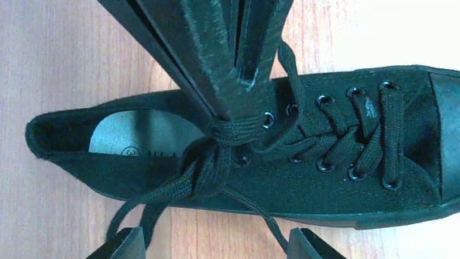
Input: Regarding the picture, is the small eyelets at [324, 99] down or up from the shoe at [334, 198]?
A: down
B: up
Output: B
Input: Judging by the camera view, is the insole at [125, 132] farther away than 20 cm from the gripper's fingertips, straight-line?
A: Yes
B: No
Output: B
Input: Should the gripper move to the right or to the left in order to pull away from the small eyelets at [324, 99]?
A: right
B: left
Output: B
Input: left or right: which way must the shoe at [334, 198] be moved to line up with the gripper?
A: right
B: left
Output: B
